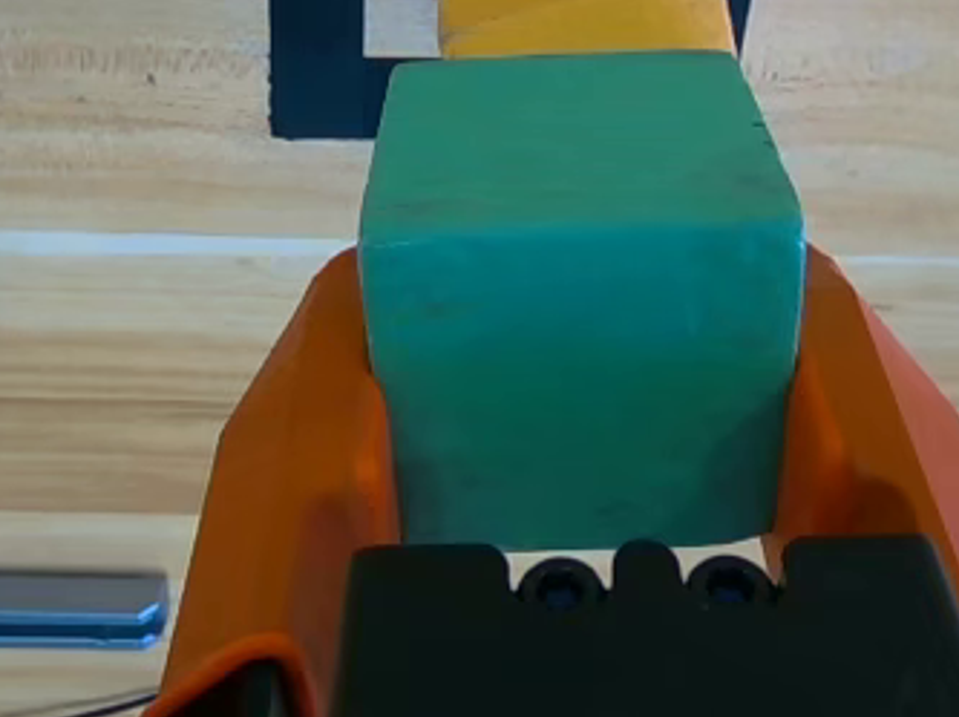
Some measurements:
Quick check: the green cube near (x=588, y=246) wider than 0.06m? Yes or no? No.
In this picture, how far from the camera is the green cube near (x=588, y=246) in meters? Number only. 0.102
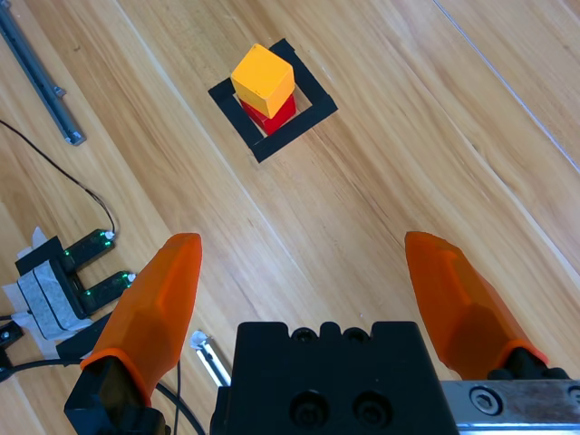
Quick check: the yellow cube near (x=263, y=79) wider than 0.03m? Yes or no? Yes.
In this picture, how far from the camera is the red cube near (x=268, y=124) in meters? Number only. 0.357
